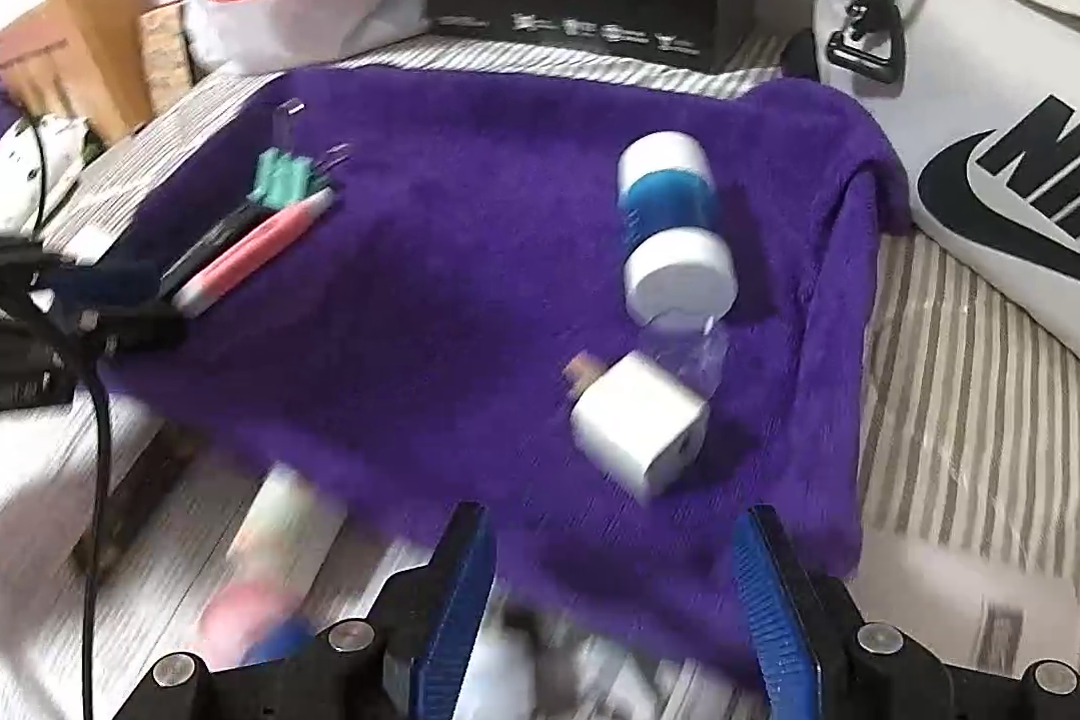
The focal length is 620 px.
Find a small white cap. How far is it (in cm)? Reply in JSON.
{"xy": [679, 274], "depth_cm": 19.4}
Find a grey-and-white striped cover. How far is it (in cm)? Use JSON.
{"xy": [1045, 487], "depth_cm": 17.8}
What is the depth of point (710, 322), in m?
0.21
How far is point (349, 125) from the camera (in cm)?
30.4
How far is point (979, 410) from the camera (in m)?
0.20
